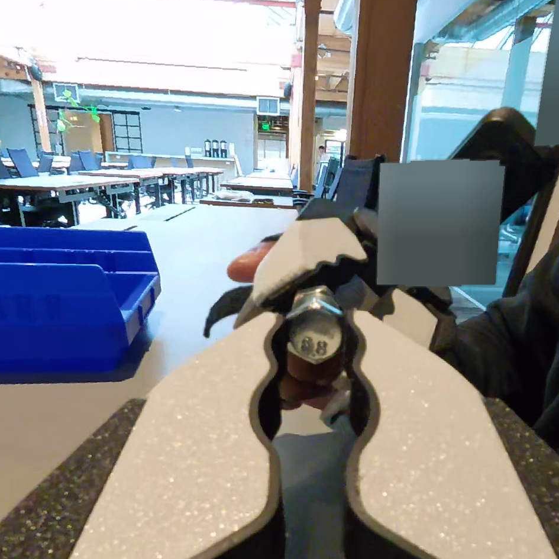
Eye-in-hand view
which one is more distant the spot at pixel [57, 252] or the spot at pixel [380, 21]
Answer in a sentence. It would be the spot at pixel [380, 21].
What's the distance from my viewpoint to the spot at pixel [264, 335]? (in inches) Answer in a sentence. It's 4.6 inches away.
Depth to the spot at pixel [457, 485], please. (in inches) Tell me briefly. 2.8 inches.
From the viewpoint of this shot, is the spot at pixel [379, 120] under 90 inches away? yes
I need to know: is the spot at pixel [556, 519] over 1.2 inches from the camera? yes
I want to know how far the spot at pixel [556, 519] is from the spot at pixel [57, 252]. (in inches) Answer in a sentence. It comes to 24.8 inches.
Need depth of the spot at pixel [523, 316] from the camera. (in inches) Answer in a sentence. It's about 14.9 inches away.
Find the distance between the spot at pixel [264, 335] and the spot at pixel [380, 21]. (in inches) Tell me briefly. Approximately 67.4 inches.
